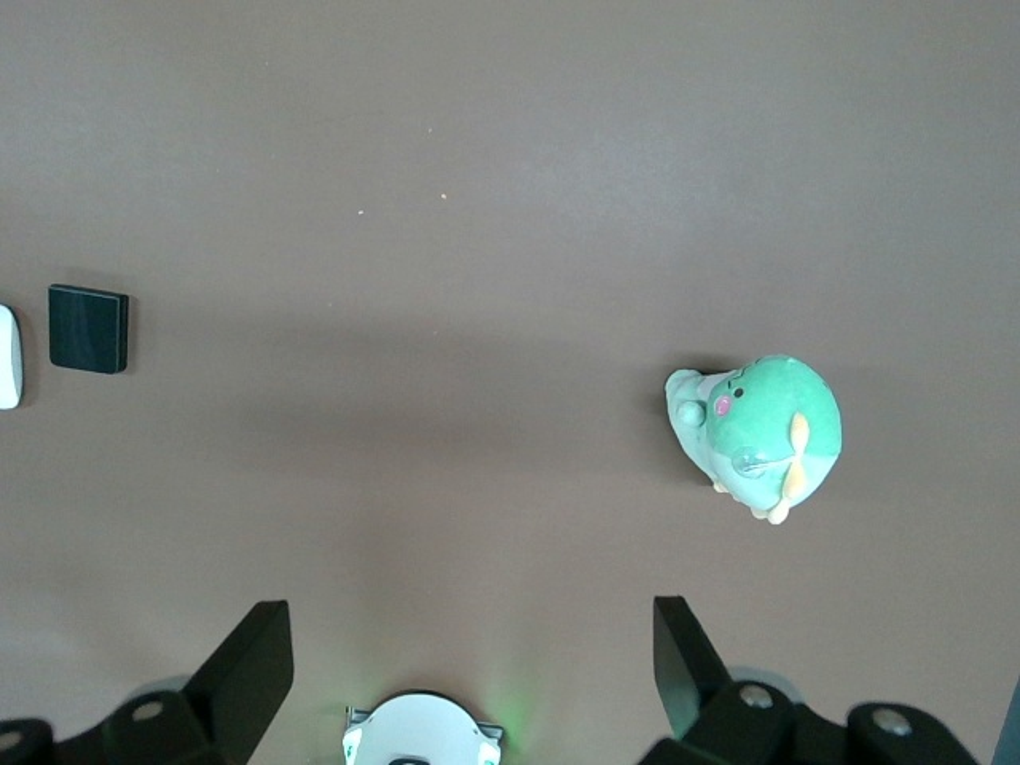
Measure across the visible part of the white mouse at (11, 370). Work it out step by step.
Actual size ≈ 10.3 cm
Edges: (11, 311), (11, 408)
Size in pixels = 408 − 311 = 97 px
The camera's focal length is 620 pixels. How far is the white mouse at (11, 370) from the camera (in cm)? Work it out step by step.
Depth = focal length × actual size ÷ size in pixels = 620 × 10.3 ÷ 97 = 65.8 cm
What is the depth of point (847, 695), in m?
0.71
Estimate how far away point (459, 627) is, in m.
0.70
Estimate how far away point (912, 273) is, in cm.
60.0
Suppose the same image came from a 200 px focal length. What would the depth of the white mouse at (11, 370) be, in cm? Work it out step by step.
Depth = focal length × actual size ÷ size in pixels = 200 × 10.3 ÷ 97 = 21.2 cm
